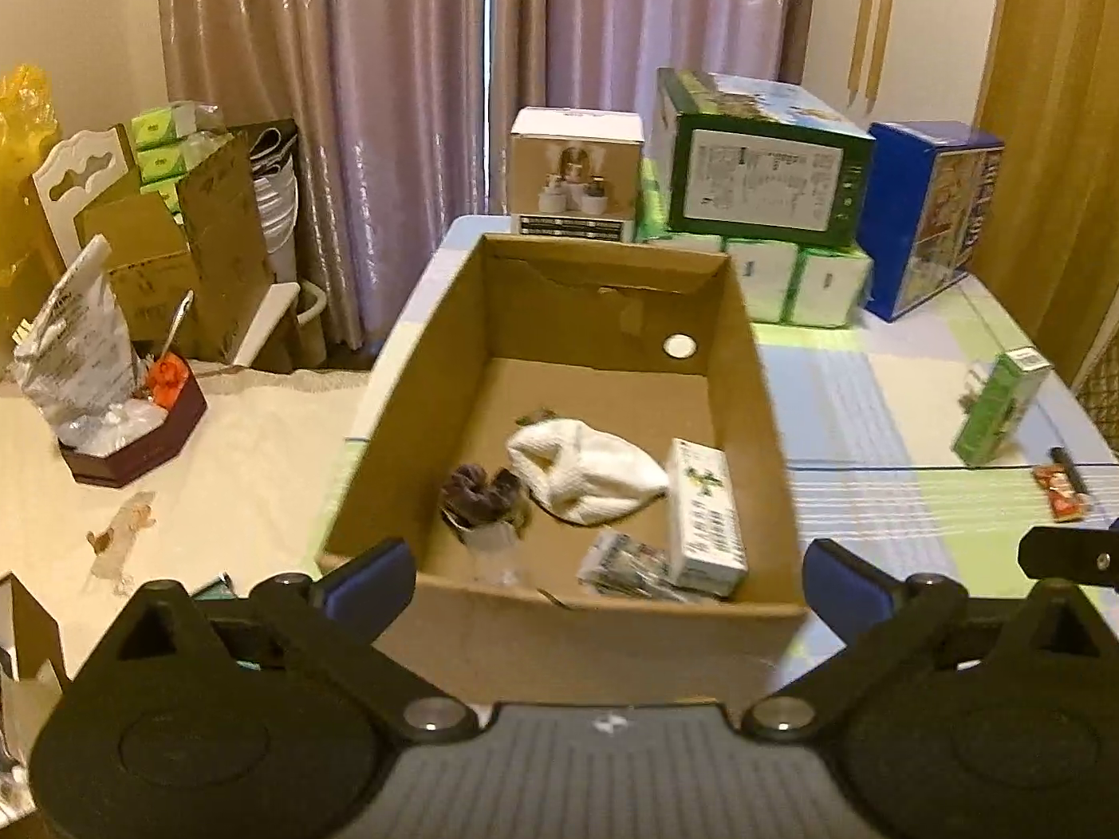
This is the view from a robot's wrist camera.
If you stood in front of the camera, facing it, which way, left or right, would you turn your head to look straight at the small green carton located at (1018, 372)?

left

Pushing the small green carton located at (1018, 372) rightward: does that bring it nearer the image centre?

no

